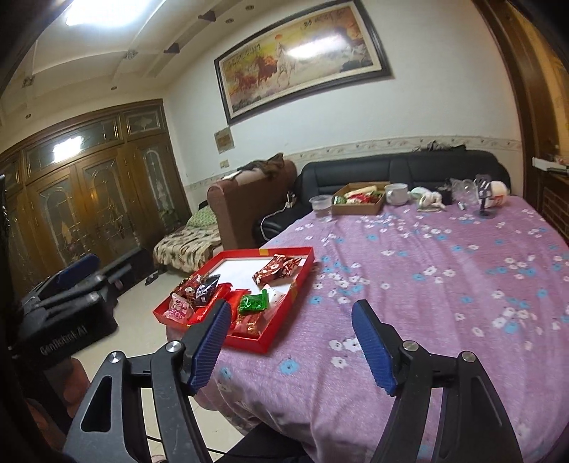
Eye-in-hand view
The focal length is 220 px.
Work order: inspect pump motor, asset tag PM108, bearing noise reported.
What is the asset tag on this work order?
PM108
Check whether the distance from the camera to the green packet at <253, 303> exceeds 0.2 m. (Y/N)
Y
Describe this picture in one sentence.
A black two-fingered gripper is held over a table with a purple flowered cloth, where a red tray of packets sits near a wooden tray and other items, in a room with a large framed painting on the wall.
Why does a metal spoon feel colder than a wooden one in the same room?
Metal conducts heat away from your hand faster than wood does.
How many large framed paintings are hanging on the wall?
There is one large framed painting on the wall.
